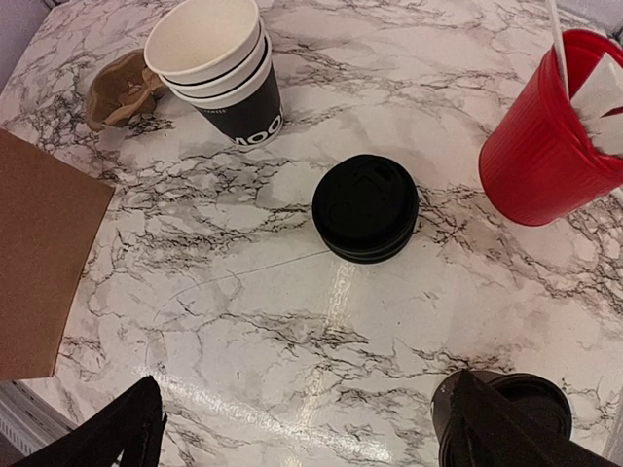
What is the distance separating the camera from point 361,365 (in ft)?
0.89

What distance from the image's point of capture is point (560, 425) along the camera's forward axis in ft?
0.43

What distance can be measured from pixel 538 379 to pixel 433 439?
0.14m

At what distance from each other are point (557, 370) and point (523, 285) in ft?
0.31

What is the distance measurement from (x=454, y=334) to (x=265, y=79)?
262mm

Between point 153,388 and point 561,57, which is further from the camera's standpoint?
point 561,57

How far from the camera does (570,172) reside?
16.6 centimetres

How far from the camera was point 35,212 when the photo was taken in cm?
25.2

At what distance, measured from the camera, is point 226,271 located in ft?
1.01

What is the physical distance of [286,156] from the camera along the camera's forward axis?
0.32 m

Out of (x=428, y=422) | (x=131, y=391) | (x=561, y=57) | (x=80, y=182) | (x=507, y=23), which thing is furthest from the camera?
(x=507, y=23)

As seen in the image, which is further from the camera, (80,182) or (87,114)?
(87,114)

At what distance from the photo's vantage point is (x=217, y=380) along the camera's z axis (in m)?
0.29

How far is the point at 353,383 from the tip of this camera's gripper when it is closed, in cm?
19.6

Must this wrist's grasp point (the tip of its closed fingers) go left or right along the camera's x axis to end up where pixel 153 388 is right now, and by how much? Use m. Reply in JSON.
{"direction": "left", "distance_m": 0.048}

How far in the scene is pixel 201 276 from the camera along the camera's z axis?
0.31 m

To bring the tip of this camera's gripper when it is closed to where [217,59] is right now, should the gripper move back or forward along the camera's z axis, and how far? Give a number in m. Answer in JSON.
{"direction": "forward", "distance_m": 0.094}

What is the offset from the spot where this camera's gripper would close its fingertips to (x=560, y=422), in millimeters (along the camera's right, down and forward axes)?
(147, 59, 38)

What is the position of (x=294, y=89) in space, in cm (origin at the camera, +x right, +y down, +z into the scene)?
(-1.0, -15.3, 34.0)

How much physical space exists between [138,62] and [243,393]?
394mm

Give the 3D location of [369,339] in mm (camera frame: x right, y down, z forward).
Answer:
(57, 93, 274)

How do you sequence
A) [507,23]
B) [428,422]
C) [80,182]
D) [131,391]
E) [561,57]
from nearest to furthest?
[131,391]
[561,57]
[428,422]
[80,182]
[507,23]

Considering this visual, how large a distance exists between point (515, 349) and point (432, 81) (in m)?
0.28

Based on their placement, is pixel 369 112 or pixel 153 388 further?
pixel 369 112

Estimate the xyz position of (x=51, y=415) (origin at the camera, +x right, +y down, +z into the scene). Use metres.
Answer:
(-0.330, 0.242, 0.305)

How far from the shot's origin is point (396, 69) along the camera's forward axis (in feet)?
1.07

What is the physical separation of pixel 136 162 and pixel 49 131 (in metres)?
0.22
